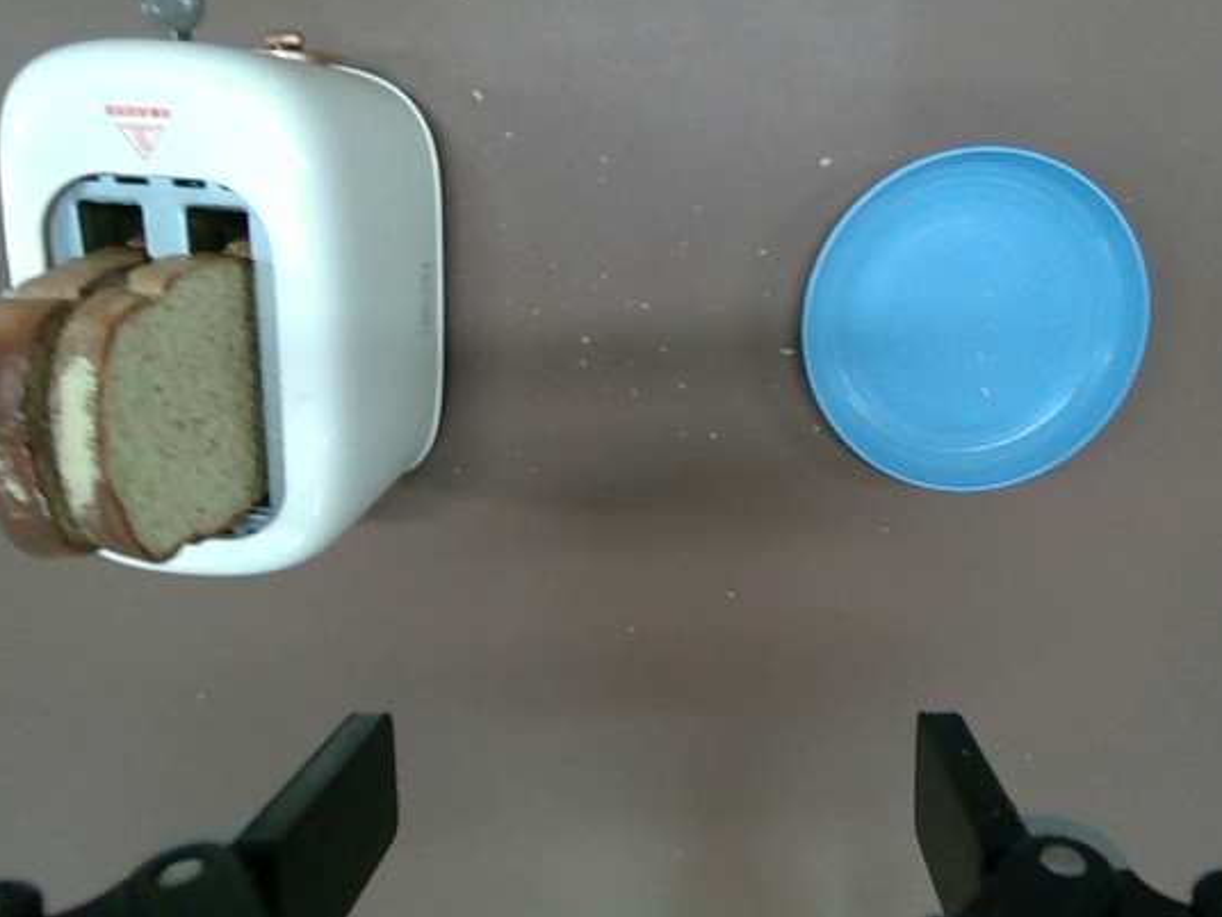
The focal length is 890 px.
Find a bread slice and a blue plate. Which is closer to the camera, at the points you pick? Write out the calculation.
Bread slice: at (156, 382), depth ~ 31.4 cm
Blue plate: at (976, 295), depth ~ 51.6 cm
Depths: 31.4 < 51.6
Closer: bread slice
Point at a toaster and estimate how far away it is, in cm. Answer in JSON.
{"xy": [192, 147], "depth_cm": 33.6}
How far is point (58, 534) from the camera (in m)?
0.314
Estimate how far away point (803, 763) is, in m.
0.605
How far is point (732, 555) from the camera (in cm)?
56.3
